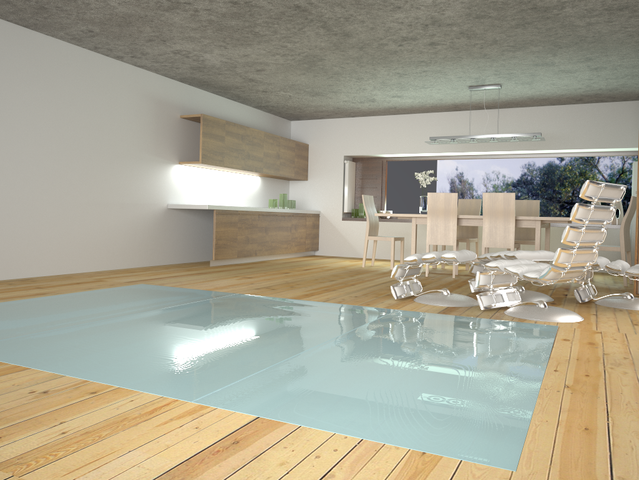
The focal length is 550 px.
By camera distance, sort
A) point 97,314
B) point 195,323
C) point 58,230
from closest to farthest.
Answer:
point 195,323, point 97,314, point 58,230

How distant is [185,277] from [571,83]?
17.3 feet

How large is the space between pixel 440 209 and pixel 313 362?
174 inches

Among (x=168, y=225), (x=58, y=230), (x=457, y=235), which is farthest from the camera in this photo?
(x=457, y=235)

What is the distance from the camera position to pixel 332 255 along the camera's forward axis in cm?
986

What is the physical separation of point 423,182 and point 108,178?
3983mm

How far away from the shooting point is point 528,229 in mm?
7898

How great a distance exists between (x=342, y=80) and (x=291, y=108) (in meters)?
2.08

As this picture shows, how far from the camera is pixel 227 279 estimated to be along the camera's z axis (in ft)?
19.1

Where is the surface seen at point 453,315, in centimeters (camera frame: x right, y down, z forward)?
(96, 66, 396)

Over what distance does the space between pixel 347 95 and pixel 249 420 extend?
6.66 metres

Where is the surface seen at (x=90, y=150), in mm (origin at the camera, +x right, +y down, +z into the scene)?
(-2542, -811, 6149)

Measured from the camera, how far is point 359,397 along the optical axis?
210 centimetres

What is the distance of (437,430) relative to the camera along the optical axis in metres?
1.78

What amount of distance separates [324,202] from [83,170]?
470 cm

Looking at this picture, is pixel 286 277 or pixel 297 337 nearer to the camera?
pixel 297 337

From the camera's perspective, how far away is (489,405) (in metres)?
2.03

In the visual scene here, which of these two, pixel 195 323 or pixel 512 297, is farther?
pixel 512 297

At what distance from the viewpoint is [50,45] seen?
5.66 metres

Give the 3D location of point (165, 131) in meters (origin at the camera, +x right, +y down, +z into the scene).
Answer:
(-2.01, -1.20, 7.21)

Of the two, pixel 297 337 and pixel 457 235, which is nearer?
pixel 297 337

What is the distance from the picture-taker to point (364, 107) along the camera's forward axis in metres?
8.83

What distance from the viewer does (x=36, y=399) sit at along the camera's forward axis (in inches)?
77.6
